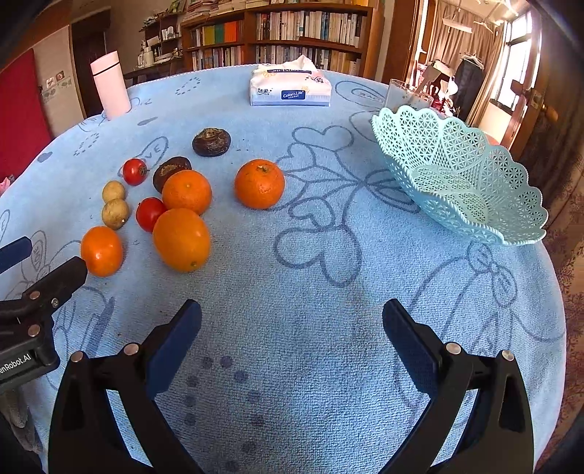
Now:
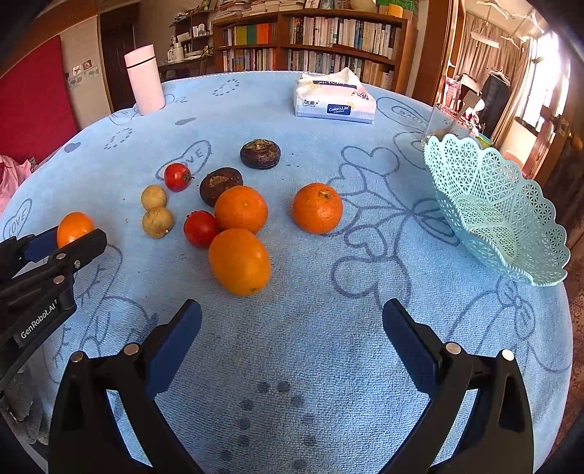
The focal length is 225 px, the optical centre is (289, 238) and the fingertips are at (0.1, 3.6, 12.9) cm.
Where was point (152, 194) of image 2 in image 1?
[111, 188]
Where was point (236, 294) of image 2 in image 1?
[178, 270]
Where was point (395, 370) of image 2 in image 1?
[350, 344]
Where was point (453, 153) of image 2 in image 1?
[410, 124]
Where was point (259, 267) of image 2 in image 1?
[198, 243]
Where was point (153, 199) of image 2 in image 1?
[111, 193]
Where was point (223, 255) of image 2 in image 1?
[163, 234]
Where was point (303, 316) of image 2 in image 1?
[244, 288]
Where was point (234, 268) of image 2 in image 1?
[173, 245]
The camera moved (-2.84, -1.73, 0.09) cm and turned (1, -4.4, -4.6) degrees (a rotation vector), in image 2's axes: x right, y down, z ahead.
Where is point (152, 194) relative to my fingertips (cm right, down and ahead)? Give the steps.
In image 1: (111, 188)
Lens distortion: too large to triangulate
Estimated depth ~ 17.3 cm
Right of the camera ~ -12.3 cm
Down from the camera ~ -4.0 cm
Offset = (right, down, depth) - fingertips = (-12.3, -4.0, 17.3) - (0.1, 3.6, 12.9) = (-12.4, -7.6, 4.4) cm
Is that point where the fingertips would close? no
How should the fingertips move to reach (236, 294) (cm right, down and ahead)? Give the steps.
In image 1: (178, 270)
Lens distortion: too large to triangulate
Estimated depth ~ 13.2 cm
Right of the camera = (x - centre x) * depth / focal length = (236 - 289) * 13.2 / 225 = -3.1 cm
Down from the camera = (y - centre y) * depth / focal length = (294 - 238) * 13.2 / 225 = 3.3 cm
Offset = (right, down, depth) - fingertips = (-3.1, 3.3, 13.2) - (0.1, 3.6, 12.9) = (-3.2, -0.3, 0.3) cm
Is that point where the fingertips would close? maybe
